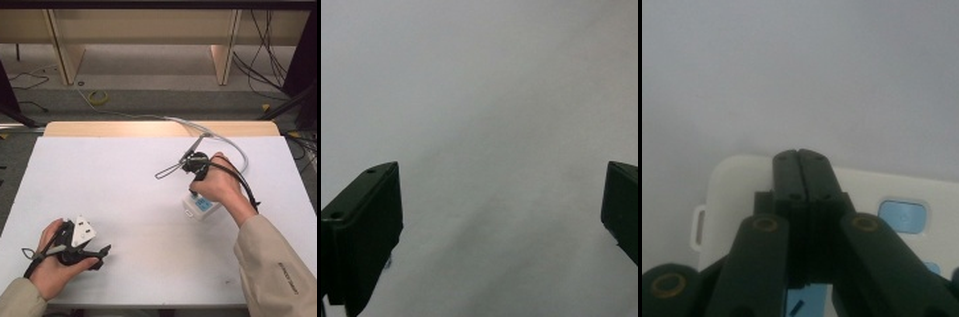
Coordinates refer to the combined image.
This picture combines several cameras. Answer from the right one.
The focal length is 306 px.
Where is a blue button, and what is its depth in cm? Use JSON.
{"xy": [903, 216], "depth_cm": 11.6}
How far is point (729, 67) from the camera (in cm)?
14.5
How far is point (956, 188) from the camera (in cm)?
11.6
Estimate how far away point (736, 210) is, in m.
0.116
